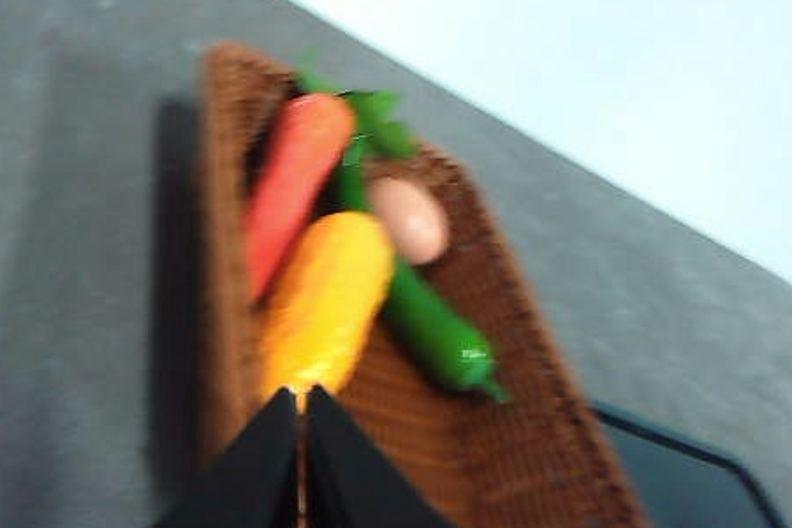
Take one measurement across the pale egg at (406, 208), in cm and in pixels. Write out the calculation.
Actual size ≈ 5.5 cm
Edges: (387, 178), (438, 257)
Size in the image = √((438 − 387)² + (257 − 178)²) = 94 px
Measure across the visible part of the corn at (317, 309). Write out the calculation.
Actual size ≈ 4.4 cm
Edges: (273, 291), (369, 331)
Size in the image = √((369 − 273)² + (331 − 291)²) = 104 px
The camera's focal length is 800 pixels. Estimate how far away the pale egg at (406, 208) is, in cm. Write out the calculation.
Distance = focal length × actual size / size in the image = 800 × 5.5 / 94 = 46.8 cm
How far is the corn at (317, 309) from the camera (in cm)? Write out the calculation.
Distance = focal length × actual size / size in the image = 800 × 4.4 / 104 = 33.8 cm
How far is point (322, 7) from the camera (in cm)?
79.3
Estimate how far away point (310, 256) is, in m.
0.36
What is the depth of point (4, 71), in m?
0.42
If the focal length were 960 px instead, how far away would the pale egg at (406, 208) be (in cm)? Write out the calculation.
Distance = focal length × actual size / size in the image = 960 × 5.5 / 94 = 56.2 cm
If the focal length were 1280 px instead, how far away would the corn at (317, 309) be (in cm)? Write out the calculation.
Distance = focal length × actual size / size in the image = 1280 × 4.4 / 104 = 54.2 cm
